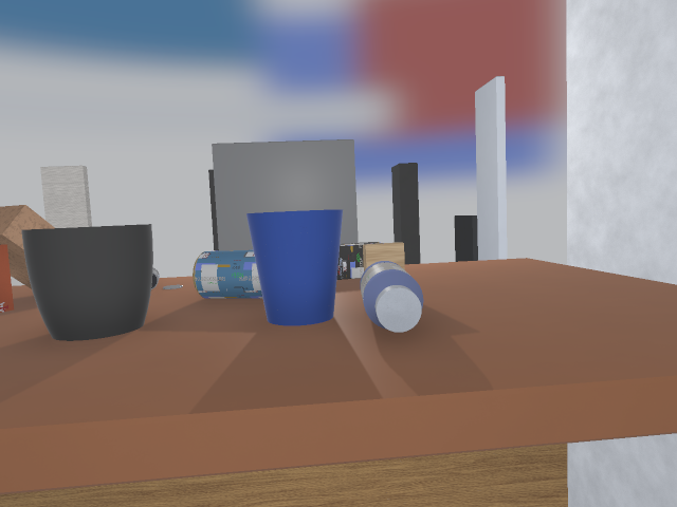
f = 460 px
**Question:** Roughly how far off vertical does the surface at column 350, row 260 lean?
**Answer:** Approx. 0°

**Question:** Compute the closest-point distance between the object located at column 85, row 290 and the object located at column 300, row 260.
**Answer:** Approx. 3 inches

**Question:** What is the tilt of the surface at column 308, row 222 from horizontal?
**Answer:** Approx. 82°

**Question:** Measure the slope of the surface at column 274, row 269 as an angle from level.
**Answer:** Approx. 82°

